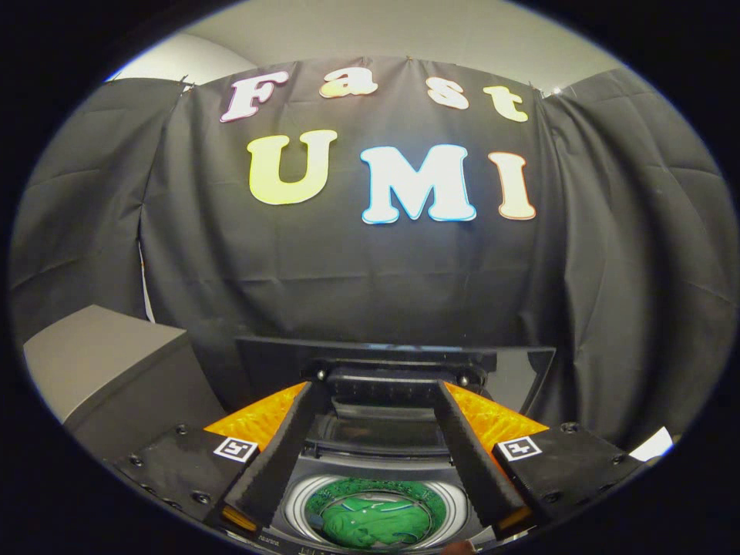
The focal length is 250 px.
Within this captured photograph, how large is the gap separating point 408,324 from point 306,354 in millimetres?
624

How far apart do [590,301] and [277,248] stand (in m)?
1.073

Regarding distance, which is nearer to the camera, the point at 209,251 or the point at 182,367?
the point at 182,367

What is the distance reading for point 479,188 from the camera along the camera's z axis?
0.756 meters

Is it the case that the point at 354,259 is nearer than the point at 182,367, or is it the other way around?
the point at 182,367

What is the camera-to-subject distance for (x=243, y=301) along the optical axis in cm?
85.2

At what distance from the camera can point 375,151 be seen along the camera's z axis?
2.477 feet

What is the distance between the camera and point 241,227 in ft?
2.664

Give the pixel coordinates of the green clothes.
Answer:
[373, 520]

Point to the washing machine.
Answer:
(373, 462)

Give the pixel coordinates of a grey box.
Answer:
(111, 362)

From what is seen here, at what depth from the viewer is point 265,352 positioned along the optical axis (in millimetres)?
246

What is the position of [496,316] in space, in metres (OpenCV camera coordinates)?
(0.455, 0.157, 0.818)

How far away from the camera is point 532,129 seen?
0.731 m

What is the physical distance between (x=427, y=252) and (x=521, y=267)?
0.360 m

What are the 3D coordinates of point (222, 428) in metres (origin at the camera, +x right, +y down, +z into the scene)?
(-0.066, 0.074, 0.076)

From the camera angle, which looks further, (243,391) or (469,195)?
(243,391)

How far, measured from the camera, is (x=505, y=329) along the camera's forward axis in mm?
827

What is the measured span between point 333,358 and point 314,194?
719 mm

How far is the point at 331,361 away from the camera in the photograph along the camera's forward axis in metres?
0.237
